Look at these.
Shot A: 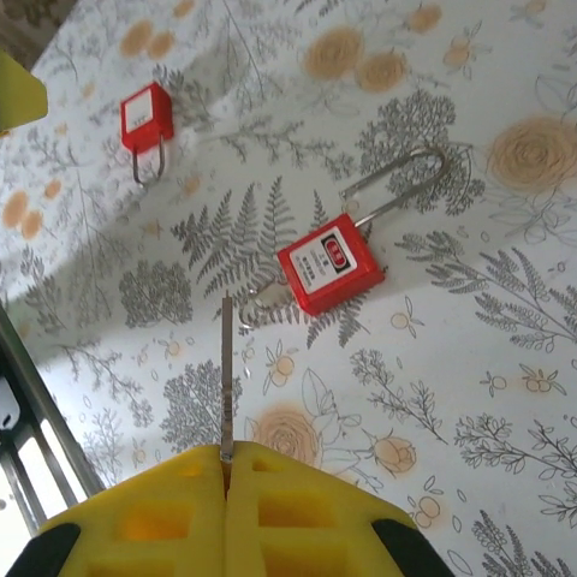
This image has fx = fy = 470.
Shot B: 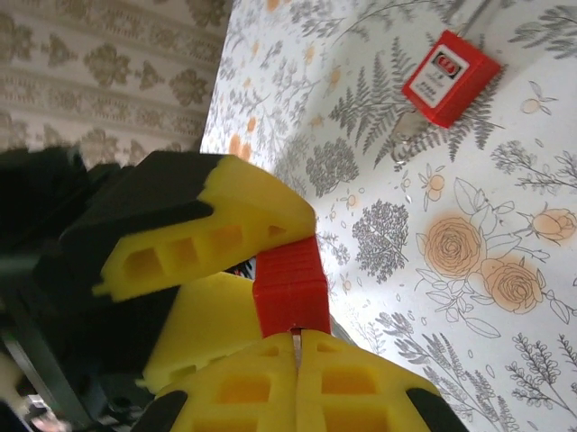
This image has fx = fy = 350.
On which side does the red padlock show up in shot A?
left
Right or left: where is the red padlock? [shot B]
right
